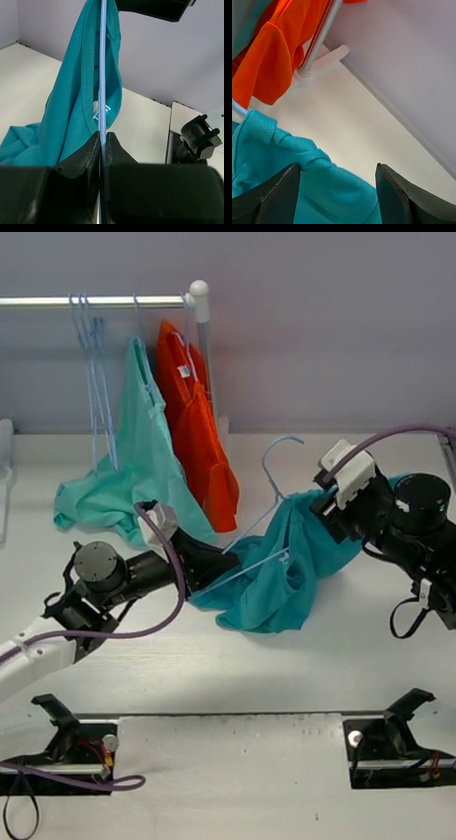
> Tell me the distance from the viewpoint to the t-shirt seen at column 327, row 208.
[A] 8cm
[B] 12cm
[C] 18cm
[C]
